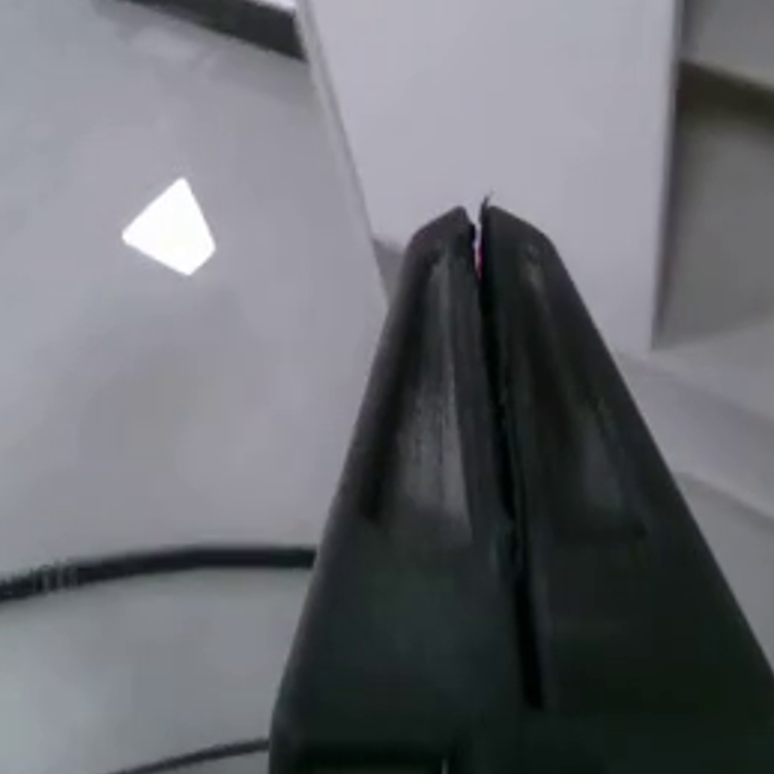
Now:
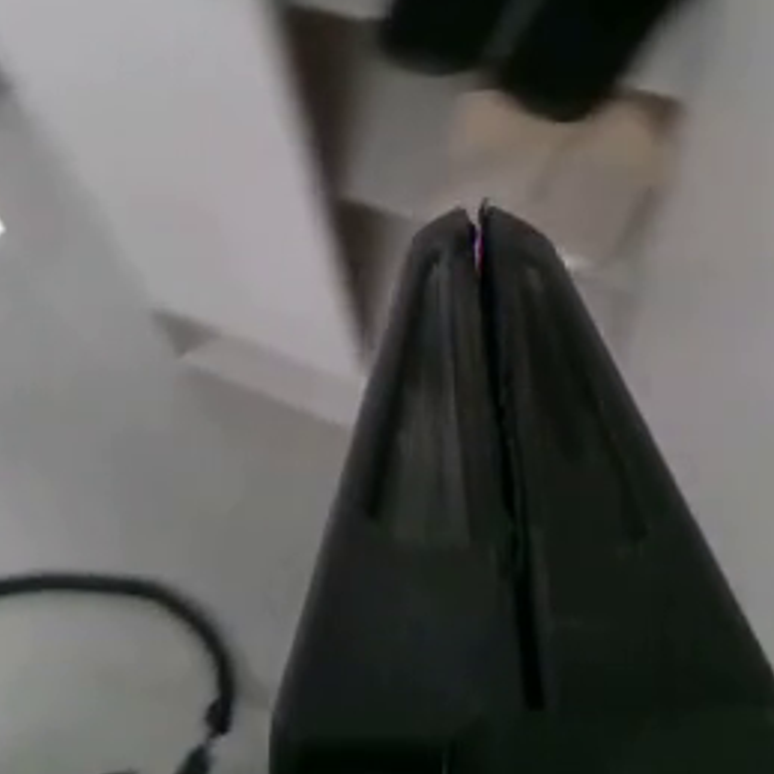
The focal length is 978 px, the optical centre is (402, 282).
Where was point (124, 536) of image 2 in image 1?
[295, 527]
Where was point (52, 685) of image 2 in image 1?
[183, 695]
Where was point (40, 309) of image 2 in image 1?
[234, 260]
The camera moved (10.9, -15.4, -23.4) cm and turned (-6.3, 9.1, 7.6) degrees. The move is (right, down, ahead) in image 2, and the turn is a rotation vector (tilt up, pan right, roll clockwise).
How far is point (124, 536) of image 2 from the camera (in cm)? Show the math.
In image 1: (295, 527)
Lens distortion: small
Without the rotation = (295, 527) rotated by (6.3, -9.1, -7.6) degrees = (165, 443)
Disparity in y = 443 − 536 = -93 px
Pixels from centre = 443 − 282 = 161 px
Depth = (focal length × move down − pixels from centre × move ahead) / disparity = (978 × (-15.4) − 161 × (-23.4)) / (-93) = (-15061.2 − (-3767.4)) / (-93) = -11293.8 / (-93) = 121.4 cm
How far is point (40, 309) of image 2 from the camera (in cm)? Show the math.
In image 1: (234, 260)
Lens distortion: small
Without the rotation = (234, 260) rotated by (6.3, -9.1, -7.6) degrees = (58, 183)
Disparity in y = 183 − 309 = -126 px
Pixels from centre = 183 − 282 = -99 px
Depth = (focal length × move down − pixels from centre × move ahead) / disparity = (978 × (-15.4) − (-99) × (-23.4)) / (-126) = (-15061.2 − 2316.6) / (-126) = -17377.8 / (-126) = 137.9 cm
